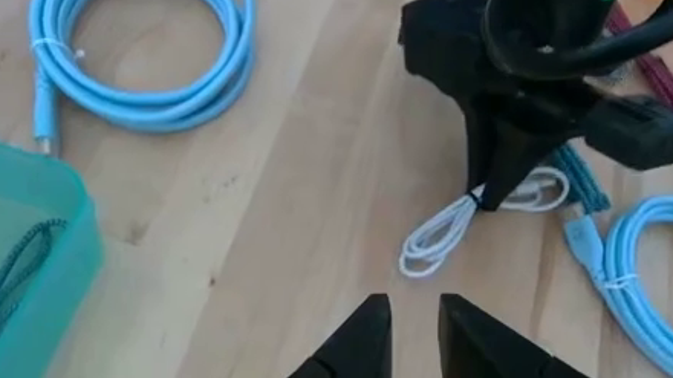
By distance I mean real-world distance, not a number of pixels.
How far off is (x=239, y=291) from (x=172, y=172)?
8.5cm

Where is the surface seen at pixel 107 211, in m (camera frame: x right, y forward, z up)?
(-0.130, 0.291, -0.014)

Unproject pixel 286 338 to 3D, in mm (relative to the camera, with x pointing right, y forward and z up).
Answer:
(-27, 273, -84)

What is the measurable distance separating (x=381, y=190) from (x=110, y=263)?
165 millimetres

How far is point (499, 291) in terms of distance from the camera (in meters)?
0.302

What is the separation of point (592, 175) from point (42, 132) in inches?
13.55

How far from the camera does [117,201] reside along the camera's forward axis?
0.964 ft

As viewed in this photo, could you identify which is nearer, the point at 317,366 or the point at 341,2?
the point at 317,366

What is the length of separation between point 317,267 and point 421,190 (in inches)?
3.43

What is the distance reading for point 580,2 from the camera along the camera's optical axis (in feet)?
0.754

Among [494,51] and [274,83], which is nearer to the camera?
[494,51]

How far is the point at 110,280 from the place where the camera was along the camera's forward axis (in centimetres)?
27.4

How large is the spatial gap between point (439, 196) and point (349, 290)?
3.51 inches

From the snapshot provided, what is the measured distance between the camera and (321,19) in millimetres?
374

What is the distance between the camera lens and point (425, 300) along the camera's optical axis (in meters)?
0.293

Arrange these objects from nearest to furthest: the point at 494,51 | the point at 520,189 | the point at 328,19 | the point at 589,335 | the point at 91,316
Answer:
the point at 494,51 → the point at 91,316 → the point at 589,335 → the point at 520,189 → the point at 328,19

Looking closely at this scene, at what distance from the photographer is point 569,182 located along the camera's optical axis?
32.9 cm

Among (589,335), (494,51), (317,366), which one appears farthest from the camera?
(589,335)

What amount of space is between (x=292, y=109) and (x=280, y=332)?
14.7 centimetres

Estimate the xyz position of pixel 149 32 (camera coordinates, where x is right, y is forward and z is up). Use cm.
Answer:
(-12.5, 34.7, 10.4)

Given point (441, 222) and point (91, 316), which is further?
point (441, 222)

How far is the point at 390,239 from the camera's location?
1.009 ft

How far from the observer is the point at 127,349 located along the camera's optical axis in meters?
0.260
